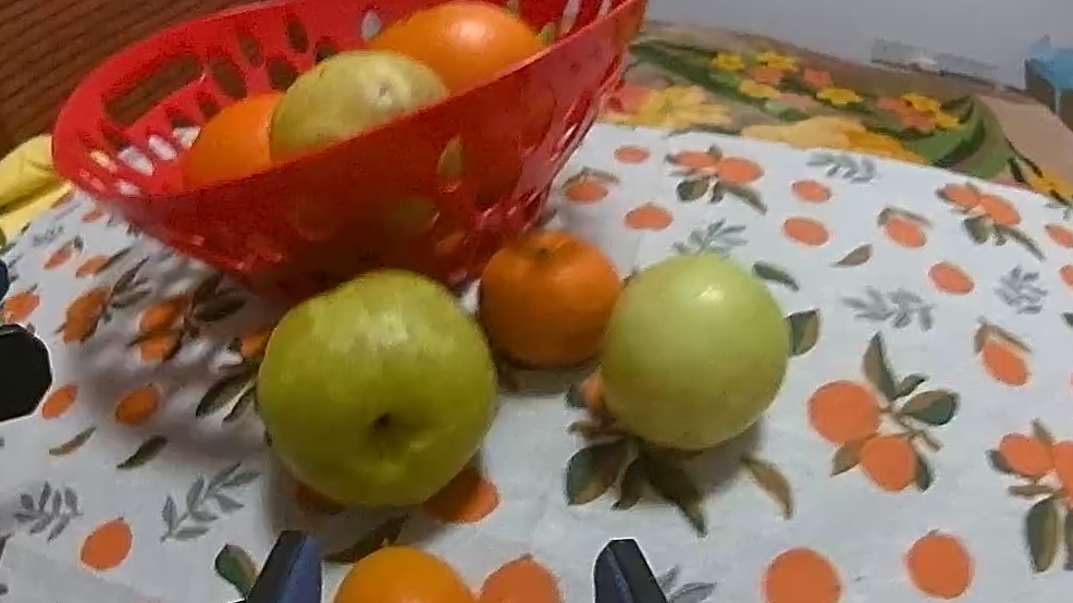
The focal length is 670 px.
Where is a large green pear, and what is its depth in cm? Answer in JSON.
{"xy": [378, 390], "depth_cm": 15.2}
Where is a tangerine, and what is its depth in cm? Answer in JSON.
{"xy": [549, 299], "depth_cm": 19.8}
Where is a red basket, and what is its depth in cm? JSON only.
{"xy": [367, 210], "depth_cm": 17.9}
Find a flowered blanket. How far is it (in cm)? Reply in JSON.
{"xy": [802, 90], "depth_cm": 97.1}
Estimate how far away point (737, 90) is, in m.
0.991
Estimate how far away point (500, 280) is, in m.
0.206
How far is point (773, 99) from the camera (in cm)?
95.6
